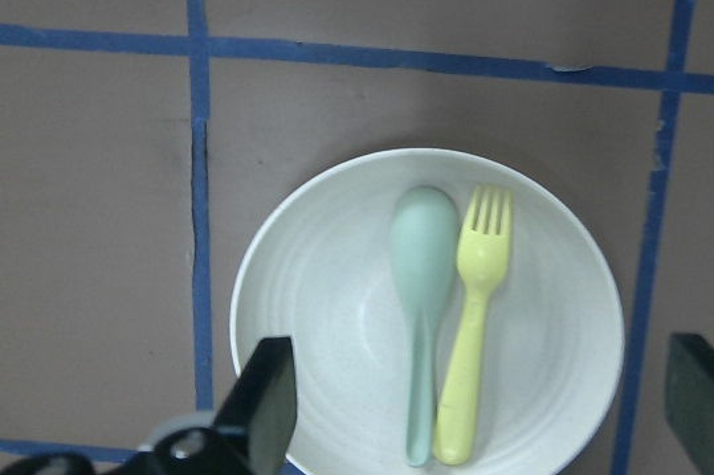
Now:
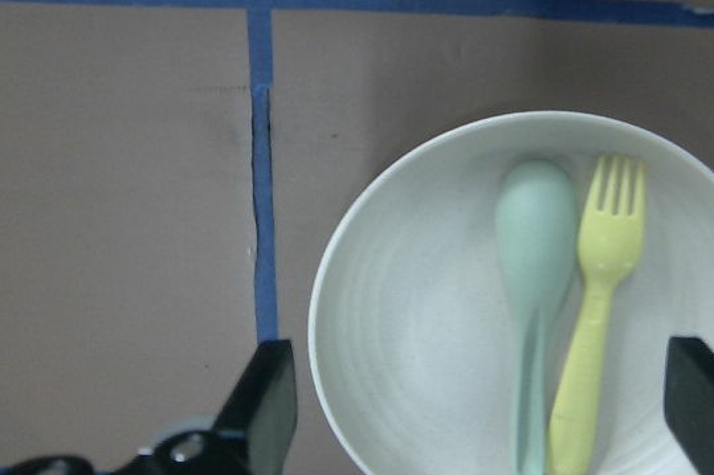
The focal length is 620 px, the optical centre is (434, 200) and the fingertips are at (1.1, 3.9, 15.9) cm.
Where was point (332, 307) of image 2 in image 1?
[253, 306]
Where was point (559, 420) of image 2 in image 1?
[446, 408]
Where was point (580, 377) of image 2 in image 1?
[463, 372]
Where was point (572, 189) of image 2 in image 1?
[455, 212]
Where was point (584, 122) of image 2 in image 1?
[462, 158]
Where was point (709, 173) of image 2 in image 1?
[561, 206]
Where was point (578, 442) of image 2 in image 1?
[461, 429]
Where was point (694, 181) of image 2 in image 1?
[551, 210]
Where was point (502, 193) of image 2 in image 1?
[397, 213]
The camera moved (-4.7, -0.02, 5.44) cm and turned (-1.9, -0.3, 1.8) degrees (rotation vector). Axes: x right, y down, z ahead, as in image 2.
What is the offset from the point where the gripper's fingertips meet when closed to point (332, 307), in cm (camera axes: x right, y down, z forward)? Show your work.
In image 1: (253, 306)
Lens distortion: small
With the camera's turn undone = (253, 306) rotated by (1.9, 0.3, -1.8) degrees = (261, 290)
Parallax in x = 261 - 332 = -71 px
Pixels from centre = 261 - 434 = -173 px
Depth = (focal length × move right - pixels from centre × move ahead) / parallax = (620 × (-4.7) - (-173) × 5.44) / (-71) = (-2914 - (-941.12)) / (-71) = -1972.88 / (-71) = 27.8 cm
Right of the camera = (x - centre x) × depth / focal length = (332 - 434) × 27.8 / 620 = -4.6 cm
Down from the camera = (y - centre y) × depth / focal length = (307 - 200) × 27.8 / 620 = 4.8 cm
From the fingertips = (right, down, depth) - fingertips = (-4.6, 4.8, 27.8) - (1.1, 3.9, 15.9) = (-5.7, 0.9, 11.9) cm
Between the fingers? no
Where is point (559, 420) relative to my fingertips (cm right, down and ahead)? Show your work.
In image 1: (446, 408)
Lens distortion: small
With the camera's turn undone = (446, 408) rotated by (1.9, 0.3, -1.8) degrees = (455, 385)
Parallax in x = 455 - 559 = -104 px
Pixels from centre = 455 - 434 = 21 px
Depth = (focal length × move right - pixels from centre × move ahead) / parallax = (620 × (-4.7) - 21 × 5.44) / (-104) = (-2914 - 114.24) / (-104) = -3028.24 / (-104) = 29.1 cm
Right of the camera = (x - centre x) × depth / focal length = (559 - 434) × 29.1 / 620 = 5.9 cm
Down from the camera = (y - centre y) × depth / focal length = (420 - 200) × 29.1 / 620 = 10.3 cm
From the fingertips = (right, down, depth) - fingertips = (5.9, 10.3, 29.1) - (1.1, 3.9, 15.9) = (4.8, 6.4, 13.2) cm
Between the fingers? no
